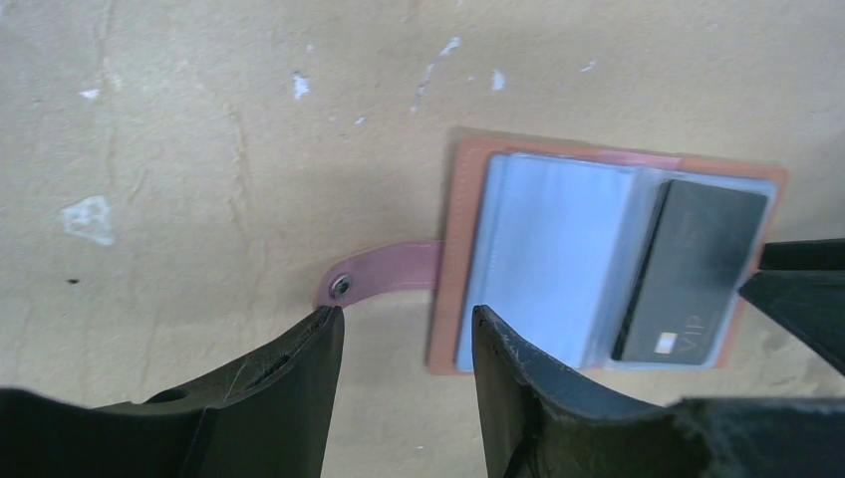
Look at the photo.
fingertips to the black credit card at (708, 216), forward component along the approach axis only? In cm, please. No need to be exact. Along the tool axis, the black credit card sits beyond the tool tip by 6 cm.
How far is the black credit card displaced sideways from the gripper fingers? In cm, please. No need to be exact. Compared with the fingertips, the black credit card sits off to the side by 13 cm to the right.
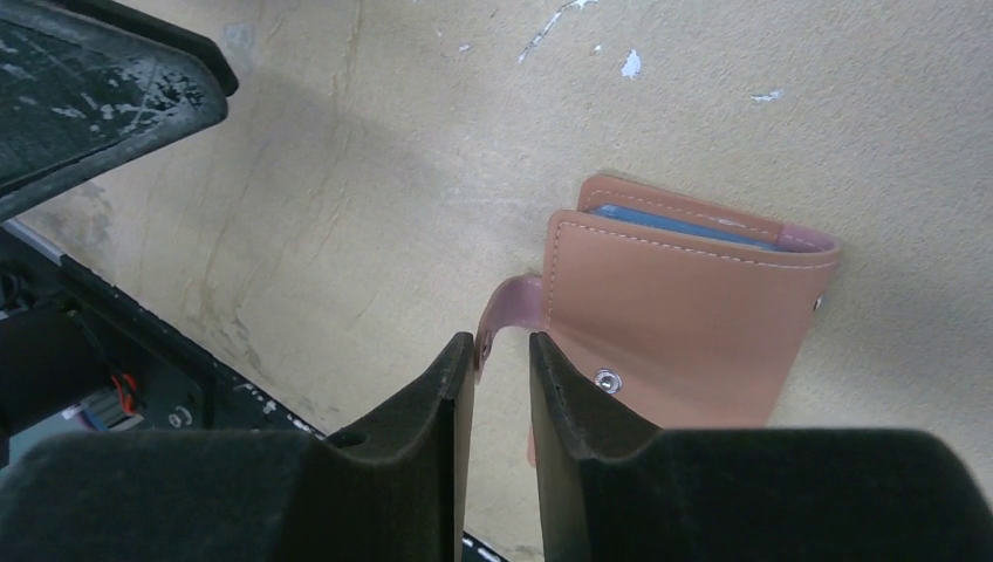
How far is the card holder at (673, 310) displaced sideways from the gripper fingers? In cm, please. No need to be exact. Compared with the fingertips, the card holder sits off to the side by 5 cm to the right.
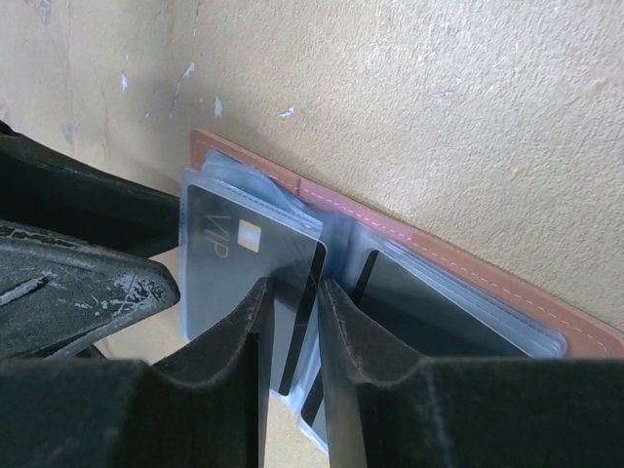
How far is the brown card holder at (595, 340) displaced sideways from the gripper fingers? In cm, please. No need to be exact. Compared with the fingertips, the brown card holder sits off to the side by 7 cm to the right.
